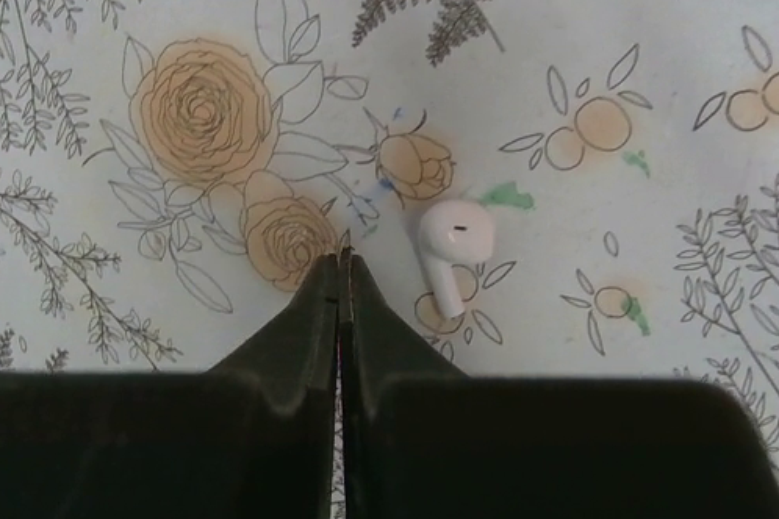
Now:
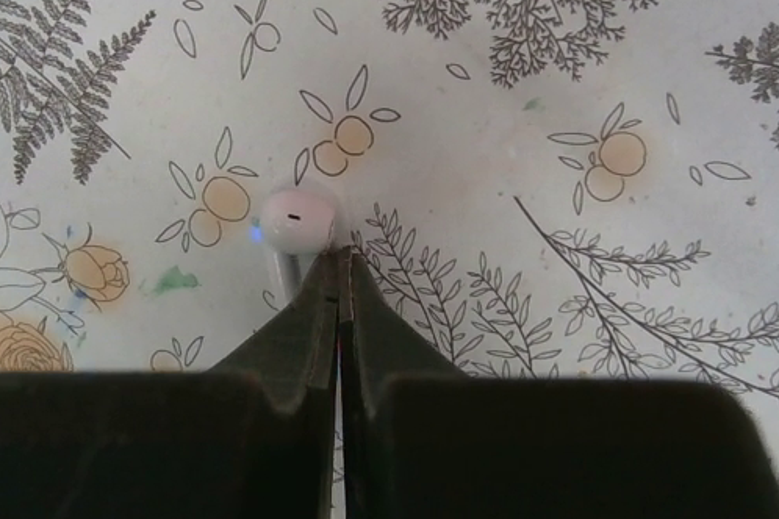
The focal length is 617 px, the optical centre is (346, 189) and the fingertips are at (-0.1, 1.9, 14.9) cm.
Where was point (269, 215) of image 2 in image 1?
[646, 154]
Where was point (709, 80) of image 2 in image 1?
out of view
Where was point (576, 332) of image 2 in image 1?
out of view
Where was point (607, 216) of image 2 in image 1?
out of view
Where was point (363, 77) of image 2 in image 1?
out of view
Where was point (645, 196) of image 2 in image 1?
out of view
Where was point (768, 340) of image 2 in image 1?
out of view
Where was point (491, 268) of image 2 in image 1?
out of view
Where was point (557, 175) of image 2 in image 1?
out of view
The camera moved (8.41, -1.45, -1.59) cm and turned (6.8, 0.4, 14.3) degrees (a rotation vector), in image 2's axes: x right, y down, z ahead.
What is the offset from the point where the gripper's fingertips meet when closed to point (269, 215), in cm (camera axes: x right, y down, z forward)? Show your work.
Same point in image 1: (646, 154)
Lens distortion: small
Corrected for the turn = (646, 154) rotated by (-6.8, -0.4, -14.3) degrees = (630, 155)
Disparity in x = 630 − 269 = 361 px
Pixels from centre = 630 − 346 = 284 px
Depth = (focal length × move right − pixels from centre × move ahead) ÷ disparity = (617 × 8.41 − 284 × (-1.59)) ÷ 361 = (5188.97 − (-451.56)) ÷ 361 = 5640.53 ÷ 361 = 15.6 cm
Right of the camera = (x − centre x) × depth ÷ focal length = (269 − 346) × 15.6 ÷ 617 = -1.9 cm
Down from the camera = (y − centre y) × depth ÷ focal length = (215 − 189) × 15.6 ÷ 617 = 0.7 cm
From the fingertips = (right, down, depth) − fingertips = (-1.9, 0.7, 15.6) − (-0.1, 1.9, 14.9) = (-1.8, -1.2, 0.7) cm
Is that point where the fingertips would close? maybe
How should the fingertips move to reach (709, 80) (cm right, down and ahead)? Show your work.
Same point in image 1: out of view, so can't triangulate
Estimated depth ≈ 13.0 cm
Right of the camera = (x − centre x) × depth ÷ focal length = (709 − 346) × 13.0 ÷ 617 = 7.6 cm
Down from the camera = (y − centre y) × depth ÷ focal length = (80 − 189) × 13.0 ÷ 617 = -2.3 cm
From the fingertips = (right, down, depth) − fingertips = (7.6, -2.3, 13.0) − (-0.1, 1.9, 14.9) = (7.7, -4.2, -1.9) cm
Is that point where the fingertips would close? no
